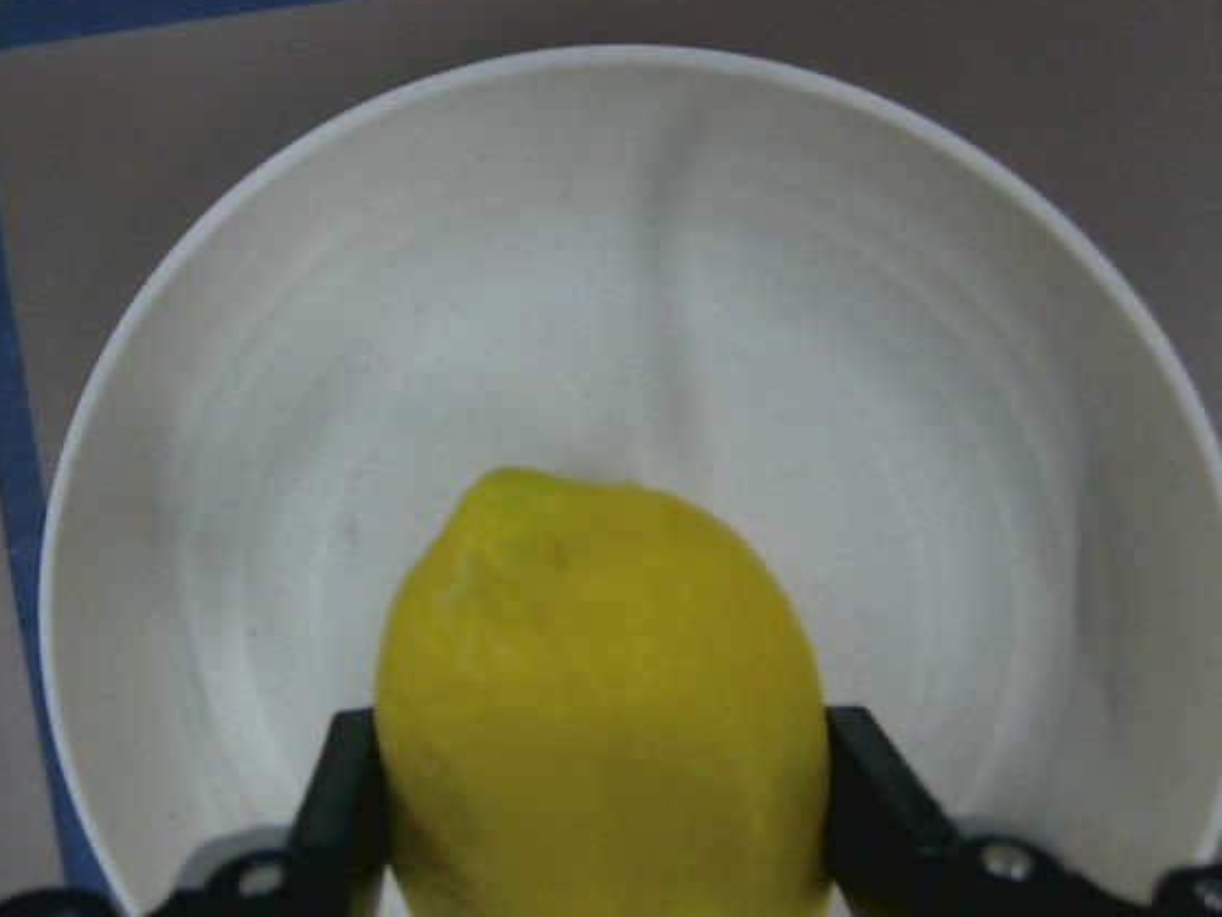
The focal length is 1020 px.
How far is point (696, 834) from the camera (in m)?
0.12
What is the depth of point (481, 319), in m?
0.19
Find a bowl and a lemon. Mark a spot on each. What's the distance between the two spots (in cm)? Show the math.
Bowl: at (718, 279), depth ≈ 18.0 cm
Lemon: at (600, 698), depth ≈ 12.4 cm
Gap across the image ≈ 6.2 cm
Depth gap = 18.0 − 12.4 = 5.6 cm
Distance = √(gap across the image² + depth gap²) = √(6.2² + 5.6²) = 8.4 cm
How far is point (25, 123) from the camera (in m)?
0.20
